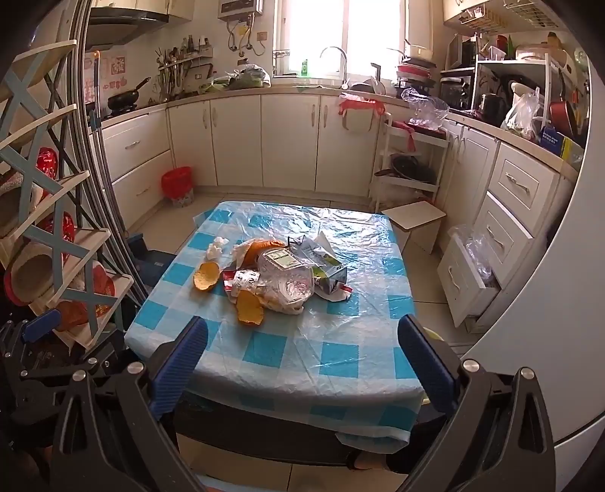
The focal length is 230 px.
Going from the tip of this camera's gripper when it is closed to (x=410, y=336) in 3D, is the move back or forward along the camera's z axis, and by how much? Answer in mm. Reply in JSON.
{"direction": "back", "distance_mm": 35}

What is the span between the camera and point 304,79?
1481 mm

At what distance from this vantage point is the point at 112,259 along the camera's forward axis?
61.7cm

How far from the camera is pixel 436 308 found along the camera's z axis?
899 millimetres

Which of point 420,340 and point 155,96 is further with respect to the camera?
point 155,96

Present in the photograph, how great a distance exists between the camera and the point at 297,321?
0.364 m

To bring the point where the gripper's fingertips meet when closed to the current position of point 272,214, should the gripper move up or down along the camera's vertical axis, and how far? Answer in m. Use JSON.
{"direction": "up", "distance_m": 0.144}

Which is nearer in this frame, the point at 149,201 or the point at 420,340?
the point at 420,340

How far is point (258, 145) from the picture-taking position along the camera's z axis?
4.588 ft

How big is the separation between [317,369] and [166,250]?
1.171 metres

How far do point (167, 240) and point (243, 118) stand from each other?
2.956 feet

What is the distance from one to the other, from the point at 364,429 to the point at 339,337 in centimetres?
16.0

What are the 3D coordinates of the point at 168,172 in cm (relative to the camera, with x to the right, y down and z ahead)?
(-99.5, -60.5, 144.3)

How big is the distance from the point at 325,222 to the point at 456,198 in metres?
0.810

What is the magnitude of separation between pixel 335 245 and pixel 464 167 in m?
0.855

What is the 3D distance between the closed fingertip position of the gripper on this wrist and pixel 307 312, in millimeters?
259

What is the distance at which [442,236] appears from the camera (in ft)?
3.575

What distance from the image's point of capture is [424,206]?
108.9 cm

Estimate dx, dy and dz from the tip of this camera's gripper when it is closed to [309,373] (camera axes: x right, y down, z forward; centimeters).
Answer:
(0.8, 12.9, 16.3)

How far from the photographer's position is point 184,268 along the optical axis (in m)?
0.447

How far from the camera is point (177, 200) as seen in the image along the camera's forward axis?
1470 millimetres

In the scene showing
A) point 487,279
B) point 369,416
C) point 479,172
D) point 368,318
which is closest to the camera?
point 369,416

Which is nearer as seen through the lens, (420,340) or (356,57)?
(420,340)

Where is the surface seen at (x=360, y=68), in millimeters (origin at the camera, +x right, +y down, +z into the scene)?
(444, -1434, 1333)

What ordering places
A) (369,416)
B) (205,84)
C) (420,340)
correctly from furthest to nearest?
(205,84) > (369,416) > (420,340)

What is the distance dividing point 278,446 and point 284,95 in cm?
164.7

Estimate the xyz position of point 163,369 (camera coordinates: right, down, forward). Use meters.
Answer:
(-0.052, 0.043, 0.068)
